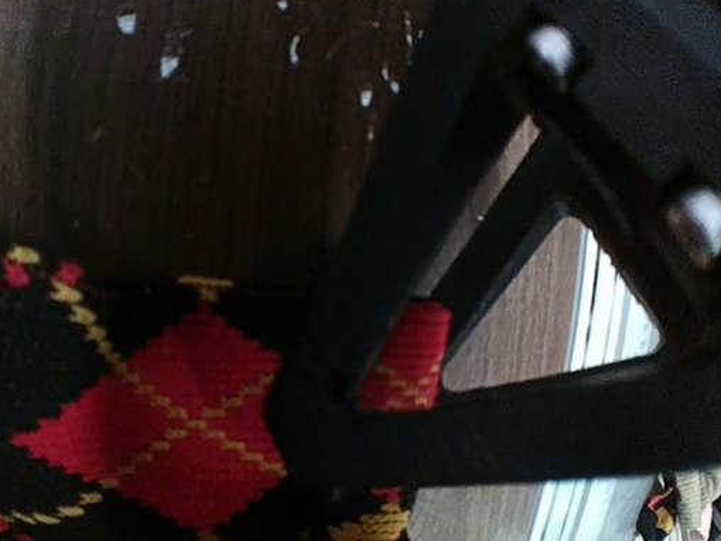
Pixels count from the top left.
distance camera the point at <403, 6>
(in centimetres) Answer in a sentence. Along the camera's viewing axis, the point at <403, 6> is 9.5 centimeters out.
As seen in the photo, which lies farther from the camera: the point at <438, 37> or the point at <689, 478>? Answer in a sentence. In terms of distance to the camera, between the point at <438, 37> and the point at <689, 478> the larger belongs to the point at <689, 478>.
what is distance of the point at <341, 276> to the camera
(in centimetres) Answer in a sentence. The point at <341, 276> appears at a camera distance of 6.2 centimeters.
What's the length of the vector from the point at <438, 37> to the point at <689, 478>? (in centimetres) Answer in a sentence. The distance separating the point at <438, 37> and the point at <689, 478> is roughly 60.5 centimeters.
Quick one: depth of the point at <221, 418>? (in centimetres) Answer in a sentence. The point at <221, 418> has a depth from the camera of 6.8 centimeters.
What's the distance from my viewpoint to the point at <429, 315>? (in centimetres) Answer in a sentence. The point at <429, 315> lies at roughly 8.1 centimeters from the camera.
